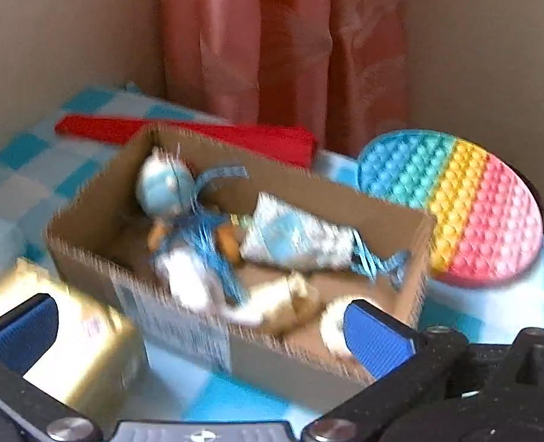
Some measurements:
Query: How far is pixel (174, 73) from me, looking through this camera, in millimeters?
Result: I'd estimate 634 millimeters.
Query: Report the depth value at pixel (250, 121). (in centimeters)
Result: Approximately 57.0 centimeters.
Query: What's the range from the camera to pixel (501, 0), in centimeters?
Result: Roughly 80.5 centimeters from the viewpoint.
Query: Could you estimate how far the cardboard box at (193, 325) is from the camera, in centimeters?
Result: 24.1 centimeters.
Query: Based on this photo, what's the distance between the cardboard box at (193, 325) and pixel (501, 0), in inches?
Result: They're about 37.9 inches apart.
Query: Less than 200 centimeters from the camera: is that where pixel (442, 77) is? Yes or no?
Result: Yes.
